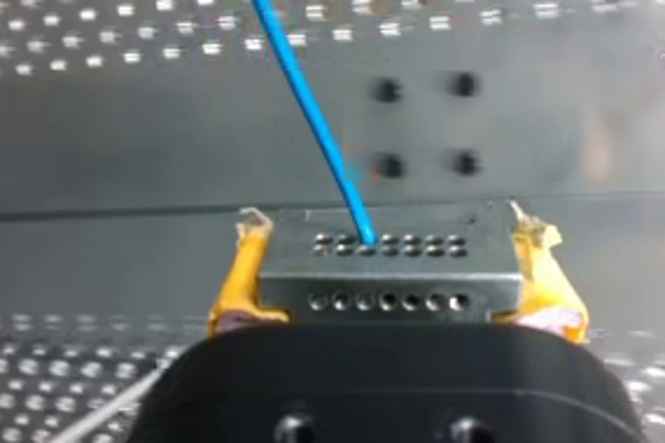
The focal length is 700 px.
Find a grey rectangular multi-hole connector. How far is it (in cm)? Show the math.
Location: (439, 269)
Edges: (261, 267), (516, 264)
Apparent size = √((516 - 261)² + (267 - 264)²) = 255 px
True size ≈ 4.1 cm
Depth = focal length · true size / apparent size = 700 · 4.1 / 255 = 11.3 cm
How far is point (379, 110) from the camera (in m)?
0.288
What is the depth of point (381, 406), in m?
0.076
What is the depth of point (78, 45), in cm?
32.8
